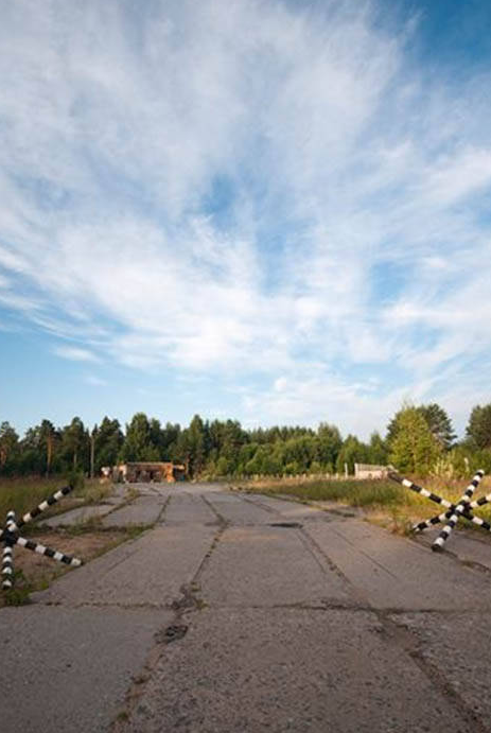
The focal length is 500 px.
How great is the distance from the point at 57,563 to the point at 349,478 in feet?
68.5

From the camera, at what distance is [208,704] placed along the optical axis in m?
2.22

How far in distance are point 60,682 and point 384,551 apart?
482 centimetres

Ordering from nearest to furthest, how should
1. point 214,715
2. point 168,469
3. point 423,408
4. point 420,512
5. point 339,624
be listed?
point 214,715, point 339,624, point 420,512, point 423,408, point 168,469

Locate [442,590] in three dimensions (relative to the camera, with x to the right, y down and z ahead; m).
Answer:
(1.68, 1.93, 4.39)

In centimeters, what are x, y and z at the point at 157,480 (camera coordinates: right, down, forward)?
(-1267, 1645, 7139)

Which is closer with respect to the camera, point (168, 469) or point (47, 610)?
point (47, 610)

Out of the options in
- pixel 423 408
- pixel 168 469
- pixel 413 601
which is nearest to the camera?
pixel 413 601

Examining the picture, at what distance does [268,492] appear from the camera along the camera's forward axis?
83.4 ft

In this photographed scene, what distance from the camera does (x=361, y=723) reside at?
6.75ft

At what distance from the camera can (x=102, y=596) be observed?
420 cm

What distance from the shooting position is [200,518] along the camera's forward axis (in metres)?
11.3

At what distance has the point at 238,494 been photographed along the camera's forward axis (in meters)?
23.8

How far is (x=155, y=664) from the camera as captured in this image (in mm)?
2682

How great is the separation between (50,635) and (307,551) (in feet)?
13.0

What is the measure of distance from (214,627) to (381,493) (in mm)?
11950

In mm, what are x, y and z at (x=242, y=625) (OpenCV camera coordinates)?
(-25, 1735, 3358)

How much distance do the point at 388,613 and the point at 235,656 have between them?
1.38 metres

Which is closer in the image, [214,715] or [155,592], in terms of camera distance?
[214,715]

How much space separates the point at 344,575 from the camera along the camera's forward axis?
4955 millimetres

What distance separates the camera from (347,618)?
351 centimetres

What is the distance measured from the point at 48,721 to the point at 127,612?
168cm
